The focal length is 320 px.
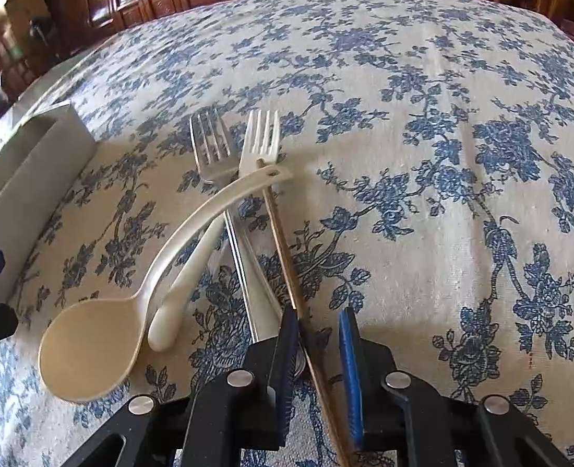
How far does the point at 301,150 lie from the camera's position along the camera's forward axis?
19.9 centimetres

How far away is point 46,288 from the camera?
0.591 feet

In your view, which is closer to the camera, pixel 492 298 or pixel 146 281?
pixel 492 298

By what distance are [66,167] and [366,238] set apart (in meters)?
0.259

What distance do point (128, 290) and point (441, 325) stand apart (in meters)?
0.160

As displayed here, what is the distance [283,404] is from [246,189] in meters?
0.111

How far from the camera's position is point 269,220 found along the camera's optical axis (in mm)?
170

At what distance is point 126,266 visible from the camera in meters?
0.174

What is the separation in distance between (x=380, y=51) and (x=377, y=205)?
0.201 meters

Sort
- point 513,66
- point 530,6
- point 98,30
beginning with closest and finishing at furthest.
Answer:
point 513,66 → point 530,6 → point 98,30

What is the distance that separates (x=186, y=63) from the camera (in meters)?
0.343

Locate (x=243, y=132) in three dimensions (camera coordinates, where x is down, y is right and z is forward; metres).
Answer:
(-0.072, -0.032, 0.223)

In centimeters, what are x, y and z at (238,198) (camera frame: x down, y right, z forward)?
(-1.8, -2.4, 16.0)

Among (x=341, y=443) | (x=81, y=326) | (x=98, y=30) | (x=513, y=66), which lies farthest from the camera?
(x=98, y=30)

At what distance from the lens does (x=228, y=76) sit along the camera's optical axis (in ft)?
0.947

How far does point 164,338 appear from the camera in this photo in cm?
13.4

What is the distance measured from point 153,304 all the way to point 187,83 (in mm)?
253

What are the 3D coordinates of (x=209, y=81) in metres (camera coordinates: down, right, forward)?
(-0.153, -0.081, 0.293)

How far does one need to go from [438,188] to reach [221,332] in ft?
0.438

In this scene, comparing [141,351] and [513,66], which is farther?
[513,66]

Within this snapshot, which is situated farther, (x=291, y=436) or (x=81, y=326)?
(x=81, y=326)

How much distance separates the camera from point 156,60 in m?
0.387

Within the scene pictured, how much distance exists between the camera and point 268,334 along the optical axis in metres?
0.131
